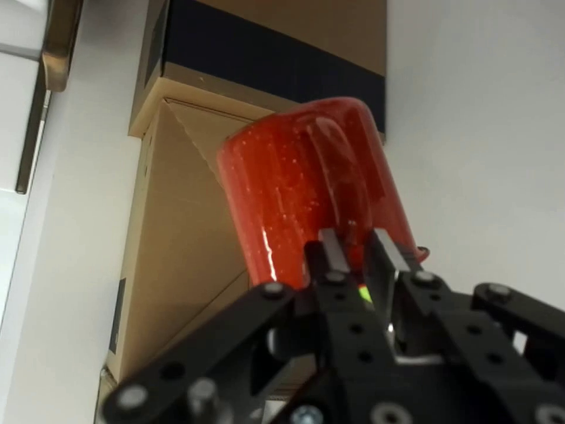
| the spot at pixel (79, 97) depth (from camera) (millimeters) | 972 |
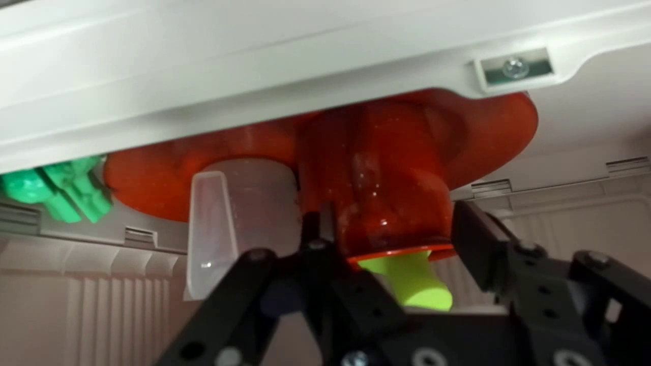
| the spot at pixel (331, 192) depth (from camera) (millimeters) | 181 |
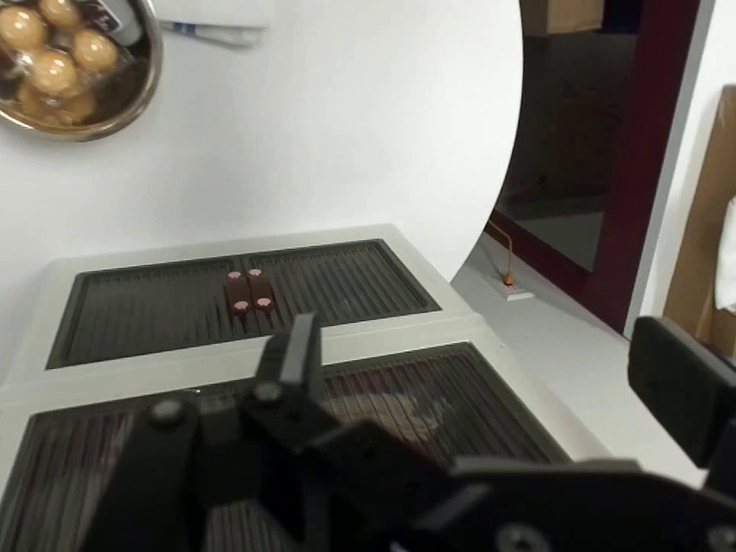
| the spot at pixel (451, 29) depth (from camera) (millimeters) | 726 |
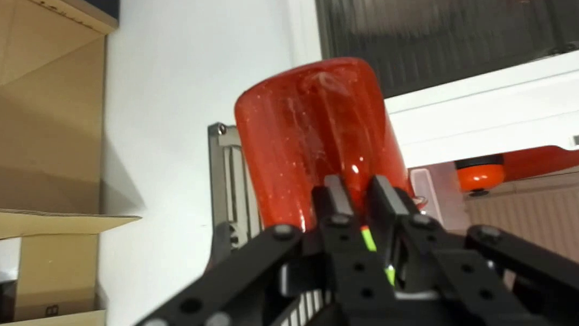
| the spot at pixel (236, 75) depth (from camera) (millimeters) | 811 |
